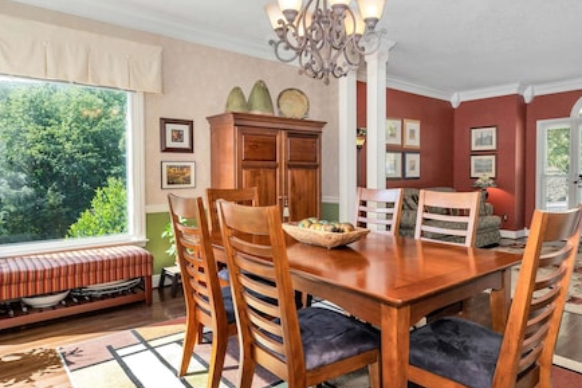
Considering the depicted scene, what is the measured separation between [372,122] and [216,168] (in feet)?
5.92

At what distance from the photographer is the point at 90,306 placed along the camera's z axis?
11.8 ft

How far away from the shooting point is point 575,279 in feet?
14.1

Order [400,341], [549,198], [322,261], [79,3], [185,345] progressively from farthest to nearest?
[549,198], [79,3], [185,345], [322,261], [400,341]

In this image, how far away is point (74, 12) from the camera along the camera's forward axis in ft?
12.6

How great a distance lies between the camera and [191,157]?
447 centimetres

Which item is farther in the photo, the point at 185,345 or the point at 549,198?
the point at 549,198

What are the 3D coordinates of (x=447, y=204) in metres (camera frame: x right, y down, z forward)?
(0.91, 0.06, 2.43)

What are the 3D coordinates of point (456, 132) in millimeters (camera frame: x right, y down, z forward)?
(3079, -1144, 7708)

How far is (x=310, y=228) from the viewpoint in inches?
89.8

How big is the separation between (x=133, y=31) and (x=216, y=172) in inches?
59.3

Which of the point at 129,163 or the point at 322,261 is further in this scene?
the point at 129,163

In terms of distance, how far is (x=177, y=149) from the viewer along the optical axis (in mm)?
4388

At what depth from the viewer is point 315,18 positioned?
95.8 inches

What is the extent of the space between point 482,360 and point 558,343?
67.0 inches

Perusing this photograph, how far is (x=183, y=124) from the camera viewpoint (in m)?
4.40

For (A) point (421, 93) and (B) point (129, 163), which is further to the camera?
(A) point (421, 93)

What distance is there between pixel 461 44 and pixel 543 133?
321cm

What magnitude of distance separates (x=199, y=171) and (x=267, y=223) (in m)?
3.17

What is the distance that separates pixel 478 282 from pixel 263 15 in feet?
10.5

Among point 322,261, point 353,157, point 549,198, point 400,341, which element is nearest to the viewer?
point 400,341

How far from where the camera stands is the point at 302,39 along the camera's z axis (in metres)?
2.46

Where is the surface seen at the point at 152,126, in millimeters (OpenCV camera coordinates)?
(-1297, -638, 4241)
